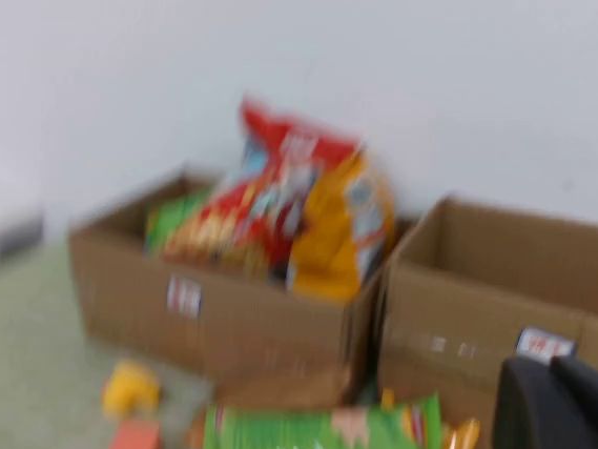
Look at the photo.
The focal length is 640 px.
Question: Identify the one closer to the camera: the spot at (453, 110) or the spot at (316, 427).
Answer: the spot at (316, 427)

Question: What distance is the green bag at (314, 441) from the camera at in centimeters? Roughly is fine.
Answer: 52cm

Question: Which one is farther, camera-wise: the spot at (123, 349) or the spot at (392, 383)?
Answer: the spot at (123, 349)

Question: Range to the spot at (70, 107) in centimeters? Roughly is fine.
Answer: 88cm

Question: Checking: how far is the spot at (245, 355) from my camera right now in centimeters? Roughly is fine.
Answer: 60cm

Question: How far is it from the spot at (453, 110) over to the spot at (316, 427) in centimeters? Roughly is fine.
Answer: 34cm

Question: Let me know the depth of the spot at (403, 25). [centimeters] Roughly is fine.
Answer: 64cm

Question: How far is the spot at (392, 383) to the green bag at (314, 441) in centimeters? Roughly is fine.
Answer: 10cm

